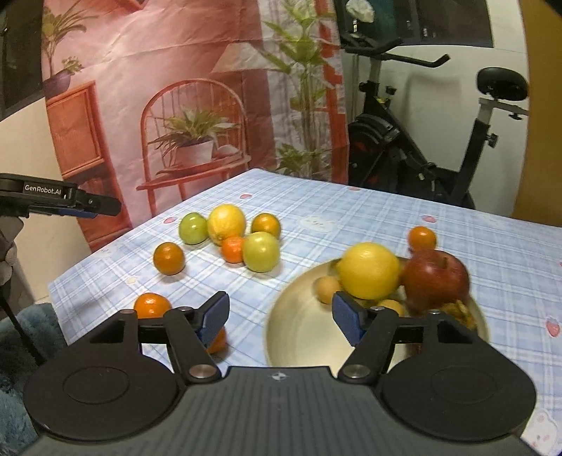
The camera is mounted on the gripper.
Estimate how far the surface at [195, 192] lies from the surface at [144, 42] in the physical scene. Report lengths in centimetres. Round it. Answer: ~61 cm
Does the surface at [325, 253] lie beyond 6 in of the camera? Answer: yep
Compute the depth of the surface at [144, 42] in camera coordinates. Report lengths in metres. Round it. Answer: ~0.63 m
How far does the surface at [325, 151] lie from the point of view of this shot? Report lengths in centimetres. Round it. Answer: ~116 cm
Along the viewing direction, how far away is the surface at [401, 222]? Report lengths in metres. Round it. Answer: ~0.37 m
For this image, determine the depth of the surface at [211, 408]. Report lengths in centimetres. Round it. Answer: ~4 cm
